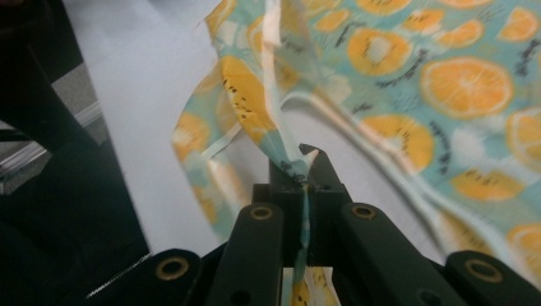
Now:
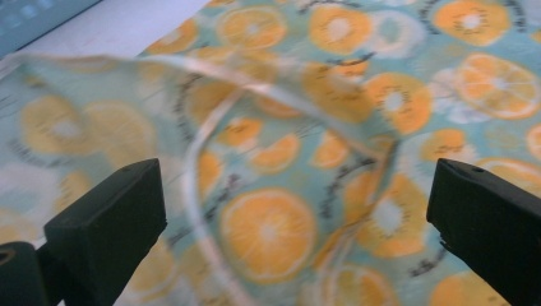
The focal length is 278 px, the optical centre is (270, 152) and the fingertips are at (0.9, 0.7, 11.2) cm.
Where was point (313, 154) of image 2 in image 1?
[500, 32]
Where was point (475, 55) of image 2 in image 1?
out of view
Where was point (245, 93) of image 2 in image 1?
out of view
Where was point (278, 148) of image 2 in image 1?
[463, 30]
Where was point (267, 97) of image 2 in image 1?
out of view
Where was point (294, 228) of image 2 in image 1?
[490, 83]
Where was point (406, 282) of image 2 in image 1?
out of view
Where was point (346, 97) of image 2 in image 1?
out of view
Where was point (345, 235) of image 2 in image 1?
out of view
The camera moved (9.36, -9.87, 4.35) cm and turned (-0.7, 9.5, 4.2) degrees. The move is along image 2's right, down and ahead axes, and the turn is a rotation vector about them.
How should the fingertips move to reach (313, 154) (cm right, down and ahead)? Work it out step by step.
Same point in image 1: (500, 32)
Lens distortion: small
Corrected for the turn = (500, 32) rotated by (0.7, -9.5, -4.2) degrees = (424, 28)
Shift in y = 28 - 154 = -126 px
Pixels from centre = 28 - 152 = -124 px
Depth = (focal length × move down - pixels from centre × move ahead) / shift = (278 × (-9.87) - (-124) × 4.35) / (-126) = (-2743.86 - (-539.4)) / (-126) = -2204.46 / (-126) = 17.5 cm
Right of the camera = (x - centre x) × depth / focal length = (313 - 270) × 17.5 / 278 = 2.7 cm
Down from the camera = (y - centre y) × depth / focal length = (154 - 152) × 17.5 / 278 = 0.1 cm
Offset = (right, down, depth) - fingertips = (2.7, 0.1, 17.5) - (0.9, 0.7, 11.2) = (1.8, -0.6, 6.3) cm
Between the fingers? no
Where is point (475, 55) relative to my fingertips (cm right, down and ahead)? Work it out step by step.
Same point in image 1: out of view, so can't triangulate
Estimated depth ≈ 19.1 cm
Right of the camera ≈ 14.3 cm
Down from the camera ≈ -6.8 cm
Offset = (right, down, depth) - fingertips = (14.3, -6.8, 19.1) - (0.9, 0.7, 11.2) = (13.4, -7.5, 7.9) cm
Between the fingers? no
